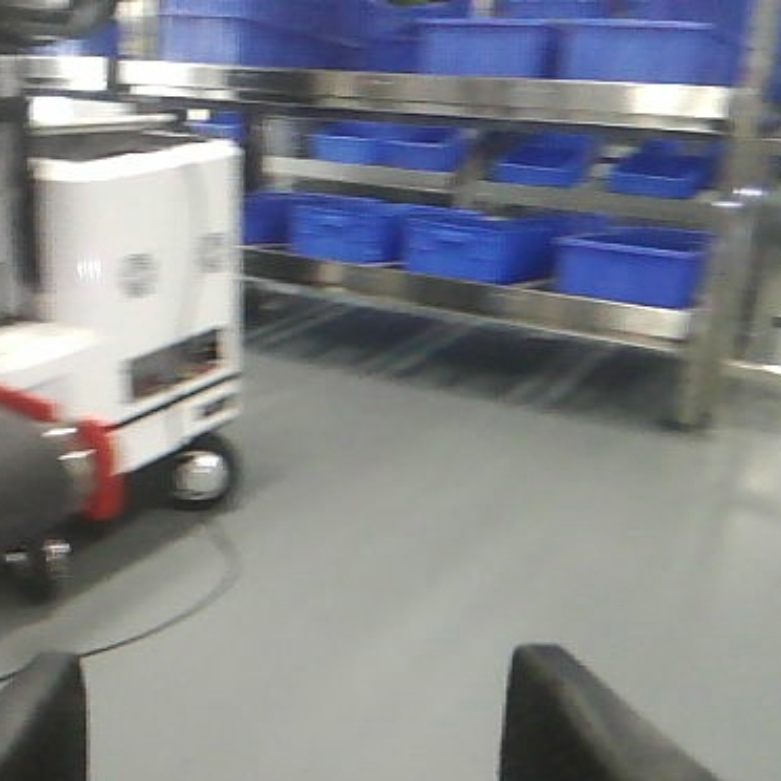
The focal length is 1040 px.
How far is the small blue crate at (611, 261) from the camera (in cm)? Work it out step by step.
Actual size ≈ 35.7 cm
Opposite edges: (561, 256), (701, 272)
Size in pixels = √((701 - 561)² + (272 - 256)²) = 141 px
Depth = focal length × actual size / size in pixels = 1040 × 35.7 / 141 = 263.3 cm
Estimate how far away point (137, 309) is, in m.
2.038
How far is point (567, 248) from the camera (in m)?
2.820
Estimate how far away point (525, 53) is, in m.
2.736
